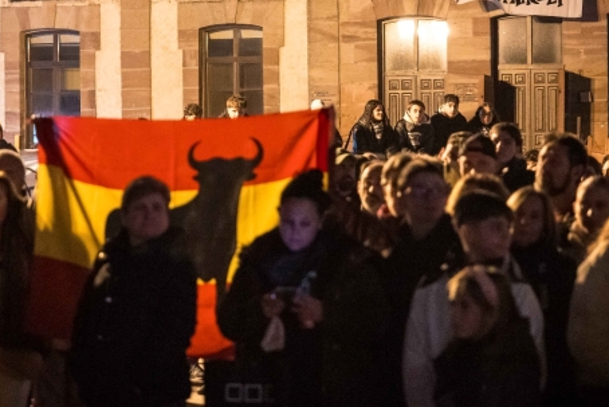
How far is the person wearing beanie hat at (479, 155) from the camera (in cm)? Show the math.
Edge pixels: (479, 133), (479, 173)
Real size ≈ 25.5 cm
Size in the image = 173 - 133 = 40 px
Focal length ≈ 1400 px
Distance = focal length × real size / size in the image = 1400 × 25.5 / 40 = 892.5 cm
